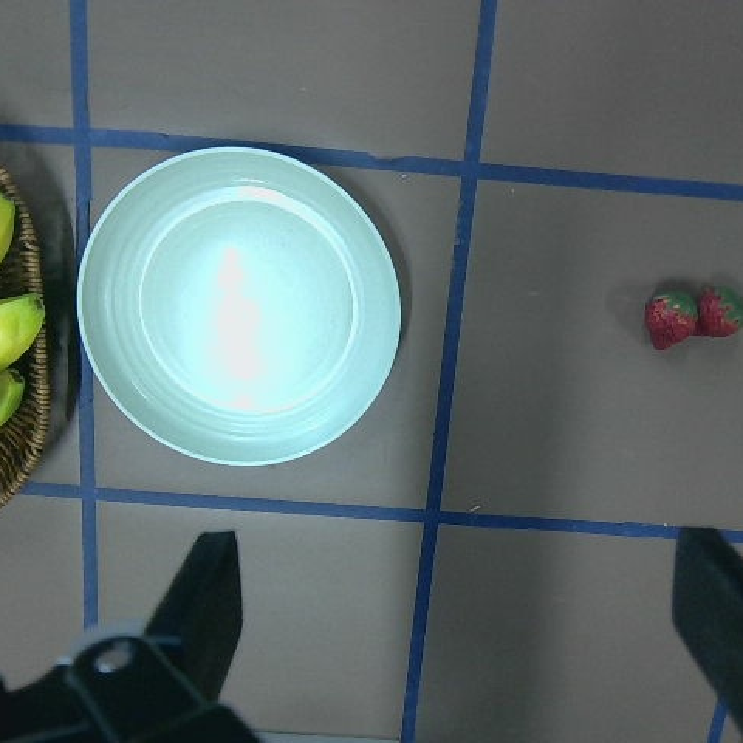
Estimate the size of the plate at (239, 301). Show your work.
Physical size ~ 19.7 cm
Opposite edges: (78, 306), (400, 306)
Size in pixels = 400 - 78 = 322 px
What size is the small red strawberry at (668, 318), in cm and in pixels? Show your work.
Physical size ~ 3.1 cm
Opposite edges: (648, 326), (697, 309)
Size in pixels = sqrt((697 - 648)**2 + (326 - 309)**2) = 52 px
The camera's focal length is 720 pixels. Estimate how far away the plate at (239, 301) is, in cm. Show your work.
Distance from the camera = focal length * physical size / size in pixels = 720 * 19.7 / 322 = 44.0 cm
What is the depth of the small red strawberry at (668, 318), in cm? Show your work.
Distance from the camera = focal length * physical size / size in pixels = 720 * 3.1 / 52 = 42.9 cm
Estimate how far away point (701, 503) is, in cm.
51.2
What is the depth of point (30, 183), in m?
0.45
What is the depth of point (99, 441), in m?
0.49
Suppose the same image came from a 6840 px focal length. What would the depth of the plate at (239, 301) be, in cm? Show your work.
Distance from the camera = focal length * physical size / size in pixels = 6840 * 19.7 / 322 = 418.5 cm
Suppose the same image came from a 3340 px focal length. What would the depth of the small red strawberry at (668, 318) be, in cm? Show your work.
Distance from the camera = focal length * physical size / size in pixels = 3340 * 3.1 / 52 = 199.1 cm
